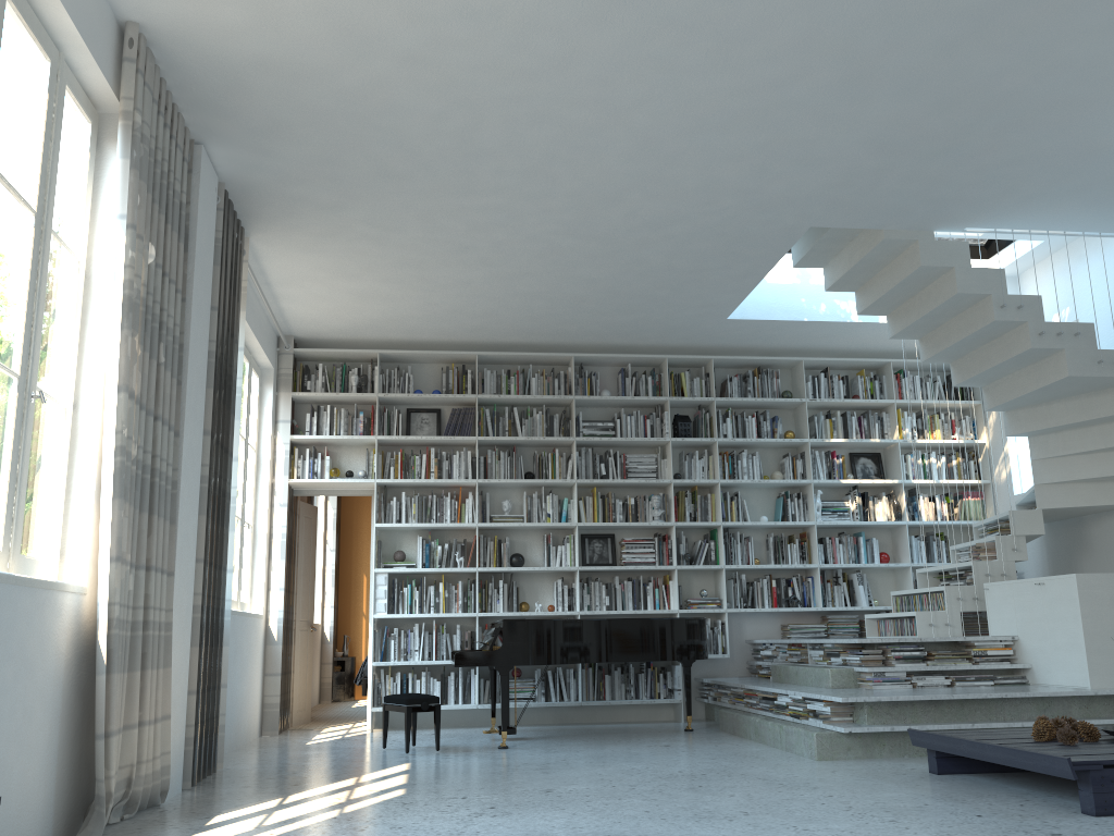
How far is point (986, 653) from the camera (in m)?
6.384
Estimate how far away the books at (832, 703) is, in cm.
569.8
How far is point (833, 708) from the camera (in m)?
5.679
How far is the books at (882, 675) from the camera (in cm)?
616.3
